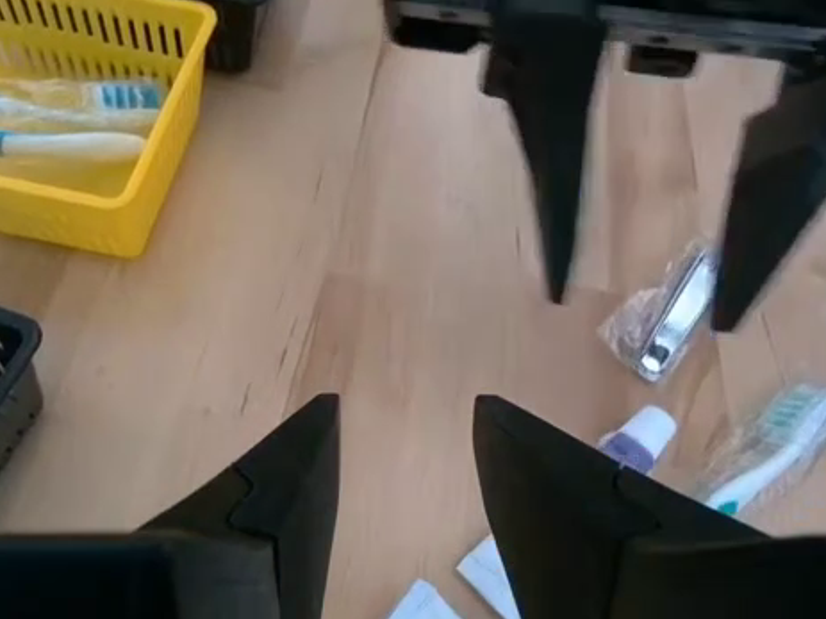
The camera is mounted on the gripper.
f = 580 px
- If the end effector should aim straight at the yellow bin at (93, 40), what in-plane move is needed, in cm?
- 13.2 cm left; 8.9 cm up
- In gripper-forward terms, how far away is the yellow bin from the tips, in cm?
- 19.3 cm
